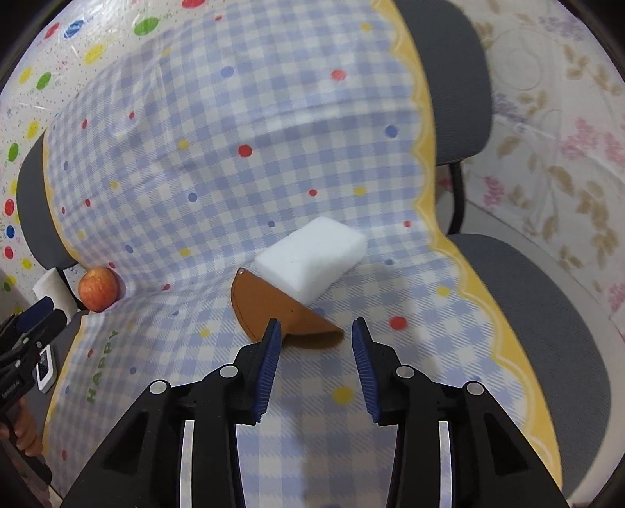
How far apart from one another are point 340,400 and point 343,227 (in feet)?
0.578

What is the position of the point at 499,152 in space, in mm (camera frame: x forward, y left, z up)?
(280, -307, 190)

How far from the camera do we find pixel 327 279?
22.7 centimetres

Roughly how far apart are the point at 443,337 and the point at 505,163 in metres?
0.329

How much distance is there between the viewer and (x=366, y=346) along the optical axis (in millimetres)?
95

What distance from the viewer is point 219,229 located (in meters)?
0.291

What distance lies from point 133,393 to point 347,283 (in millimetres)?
244

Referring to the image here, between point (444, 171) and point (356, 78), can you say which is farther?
point (444, 171)

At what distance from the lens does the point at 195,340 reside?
20.0 centimetres

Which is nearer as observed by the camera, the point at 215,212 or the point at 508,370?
the point at 508,370

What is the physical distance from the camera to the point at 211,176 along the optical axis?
0.245 meters

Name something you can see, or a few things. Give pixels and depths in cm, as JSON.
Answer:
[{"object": "white sponge", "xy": [313, 258], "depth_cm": 22.9}, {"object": "brown paper scrap", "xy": [274, 311], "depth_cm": 20.4}]

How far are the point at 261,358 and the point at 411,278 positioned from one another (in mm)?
185

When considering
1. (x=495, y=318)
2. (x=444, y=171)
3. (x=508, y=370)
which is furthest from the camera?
(x=444, y=171)

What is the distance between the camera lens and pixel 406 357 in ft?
0.550

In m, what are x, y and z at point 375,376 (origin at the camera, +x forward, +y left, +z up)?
(0.077, -0.021, -0.039)

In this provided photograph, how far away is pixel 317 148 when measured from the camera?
23.6cm

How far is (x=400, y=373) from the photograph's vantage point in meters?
0.074
